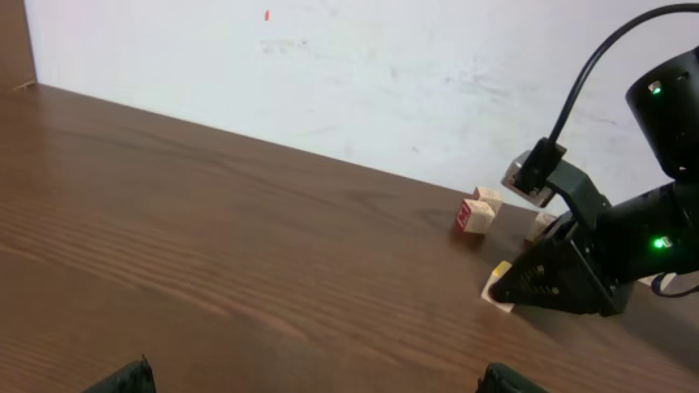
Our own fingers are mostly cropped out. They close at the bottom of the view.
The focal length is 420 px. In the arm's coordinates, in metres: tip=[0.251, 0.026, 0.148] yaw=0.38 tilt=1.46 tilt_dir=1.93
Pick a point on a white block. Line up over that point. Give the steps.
White block: at (475, 215)
Where the gripper would land: below the picture
Gap right in the picture ≈ 0.212 m
Gap up in the picture ≈ 0.370 m
Picture right, in the arm's axes = (cos(yaw), sin(yaw)) = (cos(0.38), sin(0.38)) = (0.929, 0.371)
Picture up, in the arm's axes = (-sin(yaw), cos(yaw)) = (-0.371, 0.929)
Move = gap right × picture right + gap up × picture up = 0.212 × (0.929, 0.371) + 0.370 × (-0.371, 0.929) = (0.060, 0.422) m
Target = tip + move = (0.251, 0.026) + (0.060, 0.422) = (0.311, 0.448) m
Distance to move = √(0.060² + 0.422²) = 0.426 m
Lined up already (within 0.02 m)? 0.426 ≥ 0.02, so no
